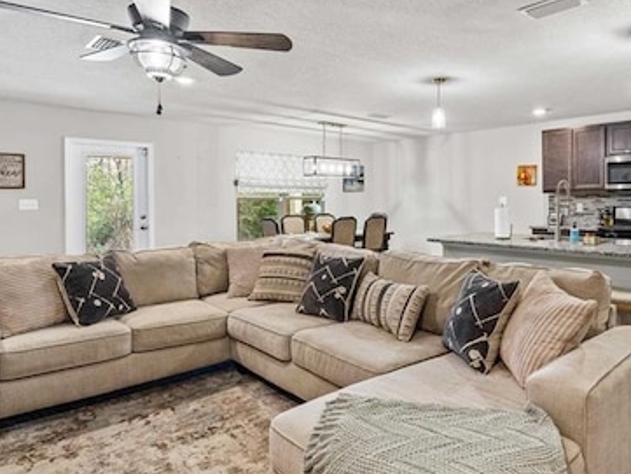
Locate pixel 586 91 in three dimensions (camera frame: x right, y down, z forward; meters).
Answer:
(2.75, -1.47, 4.19)

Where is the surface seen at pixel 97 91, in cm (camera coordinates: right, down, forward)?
(-209, -146, 500)

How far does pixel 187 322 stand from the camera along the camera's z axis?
3499mm

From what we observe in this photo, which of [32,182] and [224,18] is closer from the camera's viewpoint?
[224,18]

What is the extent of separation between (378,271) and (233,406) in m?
1.22

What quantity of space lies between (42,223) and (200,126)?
222 centimetres

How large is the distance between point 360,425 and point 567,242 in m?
2.73

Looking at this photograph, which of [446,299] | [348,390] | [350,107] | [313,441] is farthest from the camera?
[350,107]

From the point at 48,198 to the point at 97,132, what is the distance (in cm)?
93

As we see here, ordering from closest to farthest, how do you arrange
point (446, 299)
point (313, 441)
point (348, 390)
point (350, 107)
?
point (313, 441), point (348, 390), point (446, 299), point (350, 107)

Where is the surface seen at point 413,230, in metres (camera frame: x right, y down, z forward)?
(1.87, -0.14, 8.48)

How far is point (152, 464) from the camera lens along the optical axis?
2557mm

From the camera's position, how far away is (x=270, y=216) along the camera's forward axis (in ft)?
25.6

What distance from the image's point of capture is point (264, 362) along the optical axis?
128 inches

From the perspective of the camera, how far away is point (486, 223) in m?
7.16

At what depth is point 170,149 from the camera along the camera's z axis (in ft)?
22.1

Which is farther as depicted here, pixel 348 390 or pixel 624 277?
pixel 624 277

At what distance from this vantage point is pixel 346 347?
262 centimetres

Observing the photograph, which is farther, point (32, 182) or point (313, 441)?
point (32, 182)

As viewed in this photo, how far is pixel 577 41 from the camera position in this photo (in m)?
2.82

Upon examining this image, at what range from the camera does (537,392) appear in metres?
1.62

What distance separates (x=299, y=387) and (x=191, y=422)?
64 cm

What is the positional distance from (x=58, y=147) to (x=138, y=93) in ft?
5.07
